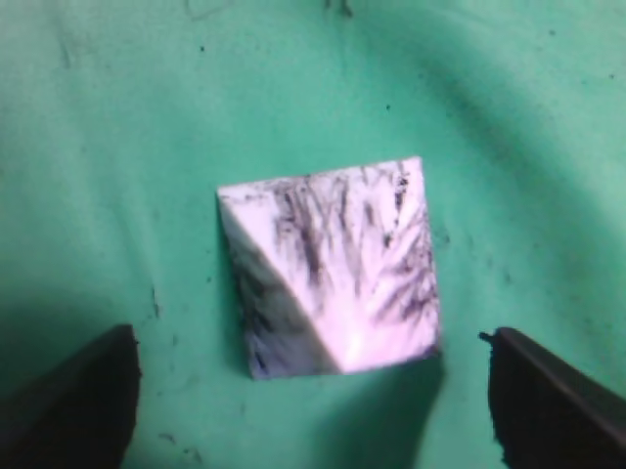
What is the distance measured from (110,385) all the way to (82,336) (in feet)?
0.110

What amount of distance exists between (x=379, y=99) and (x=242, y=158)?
0.128ft

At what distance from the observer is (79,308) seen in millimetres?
128

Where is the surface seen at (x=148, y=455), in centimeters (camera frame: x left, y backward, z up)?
(4.7, -13.5, -6.7)

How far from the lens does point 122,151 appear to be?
0.123 m

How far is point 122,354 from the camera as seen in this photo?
4.19 inches

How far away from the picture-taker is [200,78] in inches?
4.76

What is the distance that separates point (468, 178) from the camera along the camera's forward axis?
131 millimetres

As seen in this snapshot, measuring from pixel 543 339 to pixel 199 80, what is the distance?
11.8 centimetres

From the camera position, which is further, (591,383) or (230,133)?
(230,133)

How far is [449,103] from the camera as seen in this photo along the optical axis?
5.01 inches

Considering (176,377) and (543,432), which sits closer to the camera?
(543,432)

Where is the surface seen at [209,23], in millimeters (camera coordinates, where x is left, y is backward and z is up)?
(26, -119, 48)

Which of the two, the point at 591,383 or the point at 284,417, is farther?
the point at 284,417

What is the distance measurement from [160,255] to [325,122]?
56mm

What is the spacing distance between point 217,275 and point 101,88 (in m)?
0.055

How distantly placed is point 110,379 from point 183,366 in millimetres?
32

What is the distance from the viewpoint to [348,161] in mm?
127

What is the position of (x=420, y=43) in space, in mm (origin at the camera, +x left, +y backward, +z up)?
(-27, -123, 44)

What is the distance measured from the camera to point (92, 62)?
118mm

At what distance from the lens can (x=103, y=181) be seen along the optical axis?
0.408 feet
